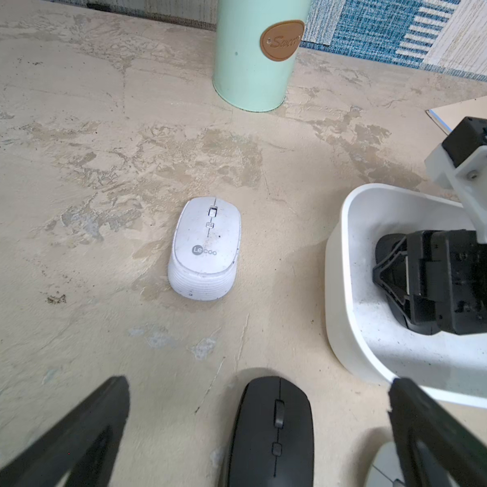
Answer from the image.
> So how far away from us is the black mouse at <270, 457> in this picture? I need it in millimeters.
The depth is 169 millimeters.
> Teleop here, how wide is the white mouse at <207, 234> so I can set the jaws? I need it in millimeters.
54 millimeters wide.
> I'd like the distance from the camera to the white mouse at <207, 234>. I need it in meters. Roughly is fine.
About 0.23 meters.
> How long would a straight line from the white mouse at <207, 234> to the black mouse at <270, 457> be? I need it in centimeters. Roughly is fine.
That's roughly 15 centimeters.
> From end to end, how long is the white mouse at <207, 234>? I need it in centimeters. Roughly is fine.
Probably 9 centimeters.
